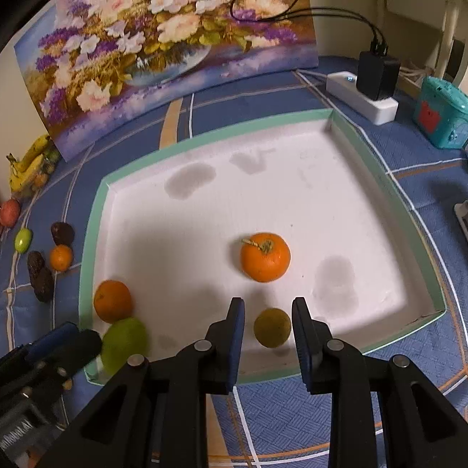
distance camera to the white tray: 20.0 centimeters
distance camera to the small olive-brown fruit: 13.1 centimeters
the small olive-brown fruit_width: 2.6 centimeters
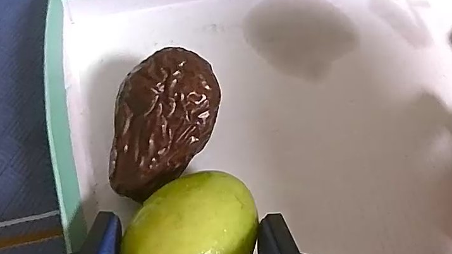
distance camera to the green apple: 9.9 centimeters
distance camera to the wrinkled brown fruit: 12.8 centimeters
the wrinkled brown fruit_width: 3.4 centimeters
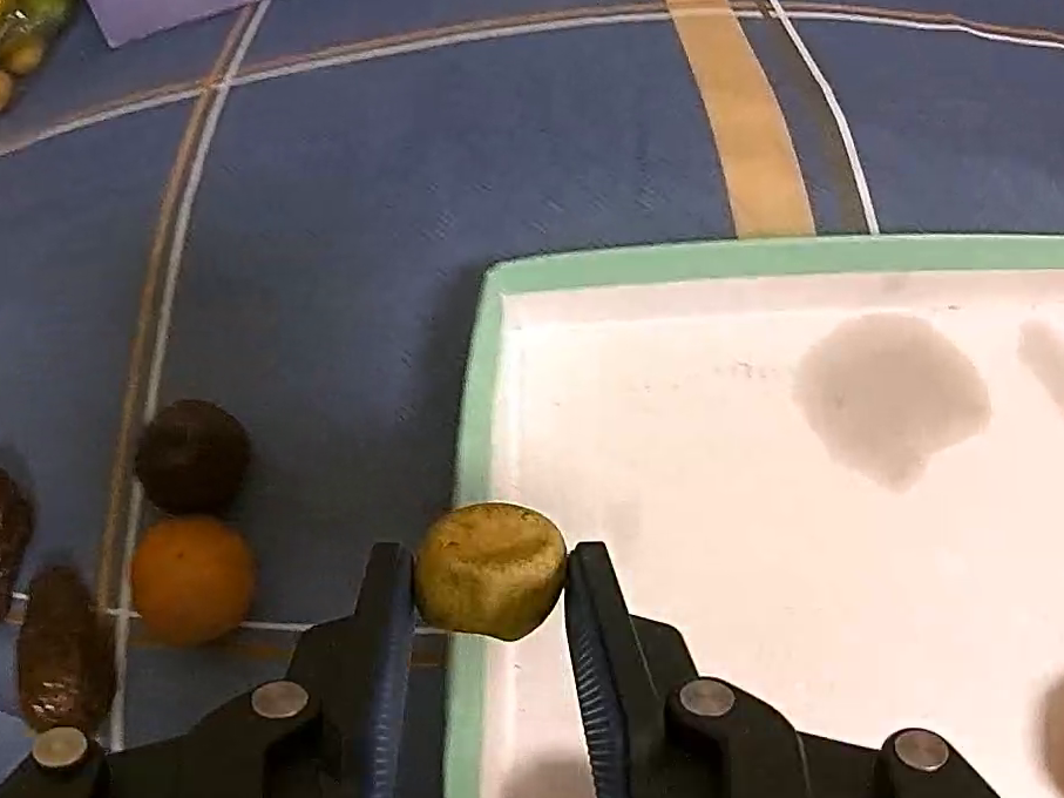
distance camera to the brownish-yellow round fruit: 10.8 centimeters
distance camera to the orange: 16.9 centimeters
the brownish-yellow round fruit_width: 2.4 centimeters
